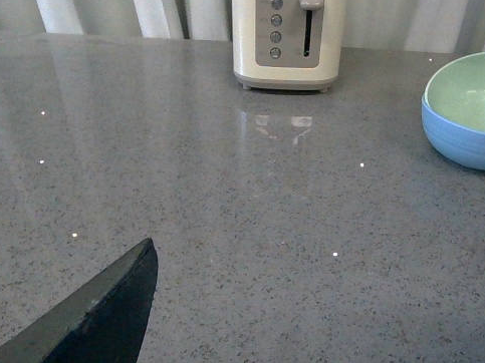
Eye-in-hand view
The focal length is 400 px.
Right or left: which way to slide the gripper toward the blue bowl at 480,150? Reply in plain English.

Right for the blue bowl at 480,150.

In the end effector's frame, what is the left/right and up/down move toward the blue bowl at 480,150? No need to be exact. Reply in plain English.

It's 179 mm right and 104 mm down.

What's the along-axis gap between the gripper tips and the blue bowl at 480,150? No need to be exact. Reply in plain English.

259 mm more.

